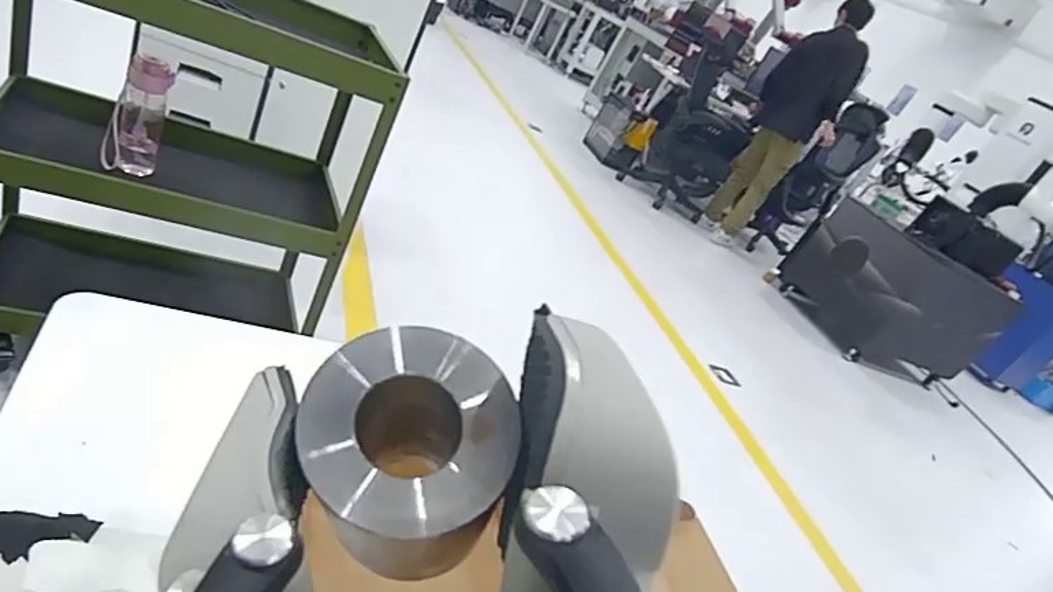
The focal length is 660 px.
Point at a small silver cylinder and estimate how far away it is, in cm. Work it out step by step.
Position in the image: (409, 425)
Opposite edges: (320, 501), (511, 392)
Span in the image = sqrt((511 - 320)^2 + (501 - 392)^2) = 220 px
Real span: about 3.8 cm
Distance from the camera = focal length * real span / span in the image = 660 * 3.8 / 220 = 11.4 cm
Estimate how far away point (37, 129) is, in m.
1.17
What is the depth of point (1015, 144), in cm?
264.0
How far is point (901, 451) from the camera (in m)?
2.46
